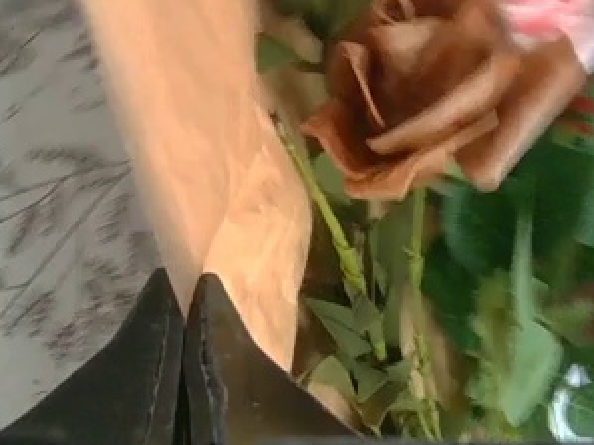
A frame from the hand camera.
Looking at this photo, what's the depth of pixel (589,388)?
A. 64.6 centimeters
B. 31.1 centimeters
B

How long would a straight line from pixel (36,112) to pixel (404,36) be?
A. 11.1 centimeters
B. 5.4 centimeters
A

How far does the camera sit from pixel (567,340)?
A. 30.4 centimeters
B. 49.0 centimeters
A

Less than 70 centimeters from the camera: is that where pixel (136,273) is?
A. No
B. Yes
B

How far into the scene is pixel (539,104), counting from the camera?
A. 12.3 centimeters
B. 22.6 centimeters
B

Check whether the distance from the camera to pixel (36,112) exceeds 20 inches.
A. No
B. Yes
A

